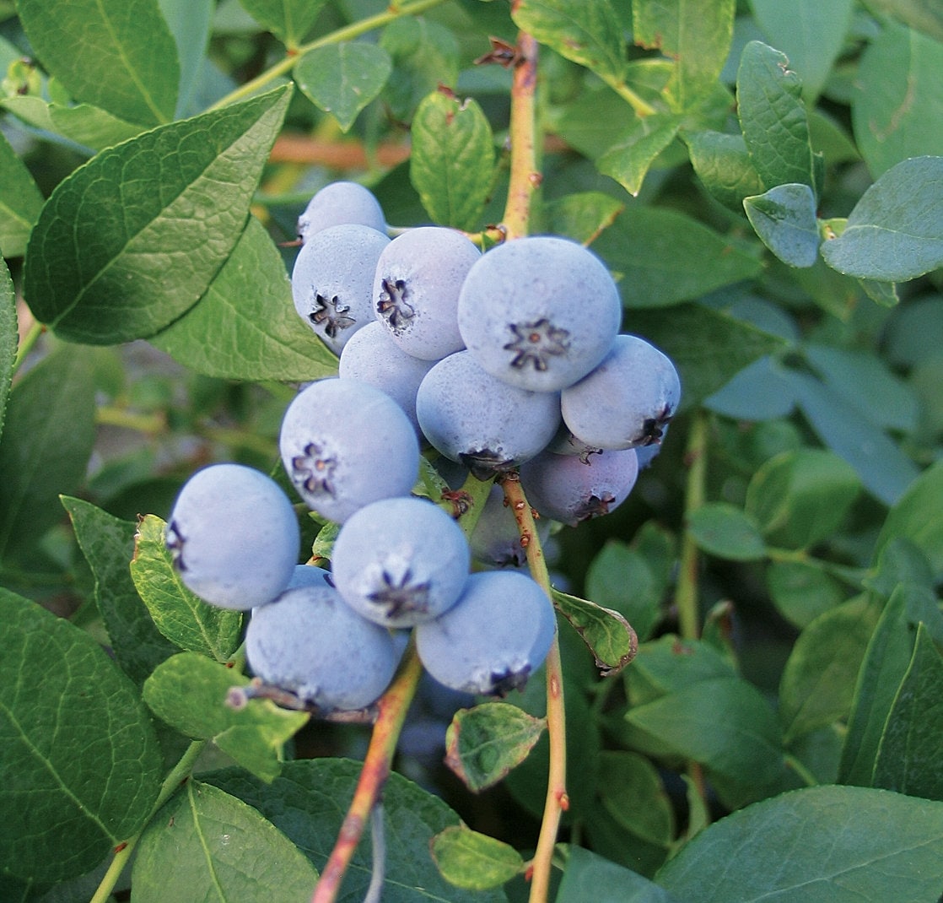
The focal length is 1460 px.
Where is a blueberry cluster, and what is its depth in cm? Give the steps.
Location: (374, 428)
Edges: (279, 688), (558, 239)
Size in pixels = √((558 - 279)² + (688 - 239)²) = 529 px
Real size ≈ 5.2 cm
Distance from the camera = focal length × real size / size in pixels = 1460 × 5.2 / 529 = 14.4 cm
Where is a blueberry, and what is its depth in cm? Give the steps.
Location: (540, 311)
Edges: (458, 317), (621, 308)
Size in pixels = √((621 - 458)² + (317 - 308)²) = 163 px
Real size ≈ 1.6 cm
Distance from the camera = focal length × real size / size in pixels = 1460 × 1.6 / 163 = 14.3 cm
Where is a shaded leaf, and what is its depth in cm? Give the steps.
Location: (152, 228)
Edges: (42, 321), (288, 92)
Size in pixels = √((288 - 42)² + (321 - 92)²) = 336 px
Real size ≈ 4.2 cm
Distance from the camera = focal length × real size / size in pixels = 1460 × 4.2 / 336 = 18.2 cm
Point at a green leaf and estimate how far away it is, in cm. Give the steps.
Location: (322, 817)
Edges: (204, 775), (503, 896)
Size in pixels = √((503 - 204)² + (896 - 775)²) = 323 px
Real size ≈ 3.7 cm
Distance from the camera = focal length × real size / size in pixels = 1460 × 3.7 / 323 = 16.7 cm
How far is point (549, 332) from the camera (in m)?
0.142
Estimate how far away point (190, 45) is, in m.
0.224
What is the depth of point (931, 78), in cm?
21.4
